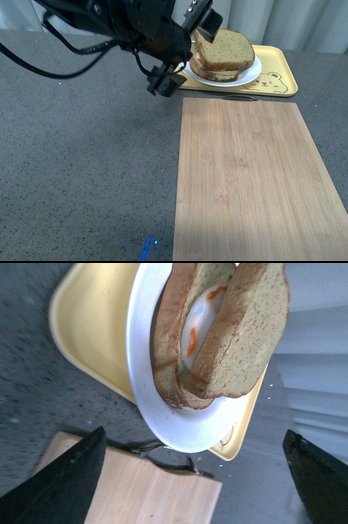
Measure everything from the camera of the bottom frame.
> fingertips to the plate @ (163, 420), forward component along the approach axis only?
Approximately 62 mm.
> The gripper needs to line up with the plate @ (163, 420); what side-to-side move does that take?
Close to 19 mm left.
